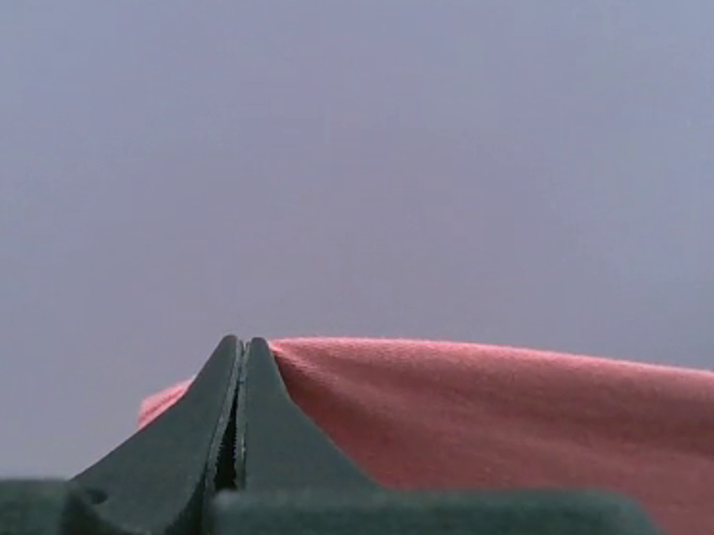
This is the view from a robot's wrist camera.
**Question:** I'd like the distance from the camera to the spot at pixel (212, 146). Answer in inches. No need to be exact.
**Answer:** 25 inches

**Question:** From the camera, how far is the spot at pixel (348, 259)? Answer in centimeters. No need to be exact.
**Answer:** 70 centimeters

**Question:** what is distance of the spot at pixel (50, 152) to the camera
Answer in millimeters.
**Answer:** 593 millimeters

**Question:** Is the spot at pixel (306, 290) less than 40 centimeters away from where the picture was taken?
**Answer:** no

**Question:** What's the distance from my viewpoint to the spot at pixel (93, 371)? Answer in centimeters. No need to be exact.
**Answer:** 68 centimeters

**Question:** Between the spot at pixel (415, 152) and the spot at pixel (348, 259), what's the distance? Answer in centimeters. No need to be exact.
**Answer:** 11 centimeters

